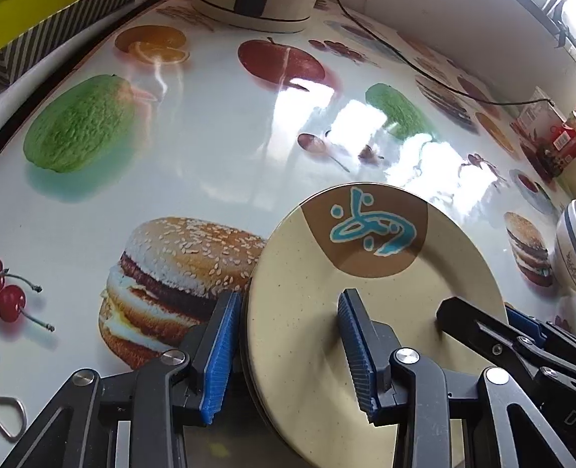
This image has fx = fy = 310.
Question: How far into the scene is point column 82, row 373, counting from the camera?
Answer: 65 mm

Question: How much further from the camera does point column 304, row 25 appear to be than point column 339, row 349?
Answer: 181 mm

Question: Guess how far point column 109, row 13 is from the lens.
Answer: 232 mm

Question: Report the depth value at point column 321, row 47.
Answer: 291 mm

Question: Range to point column 352, row 115?
Answer: 239 mm

Question: How far is point column 166, row 0 from where the picture was taken?
Answer: 266 mm

Question: Let me check the distance from point column 339, row 349 to point column 109, row 13.
Answer: 378 mm

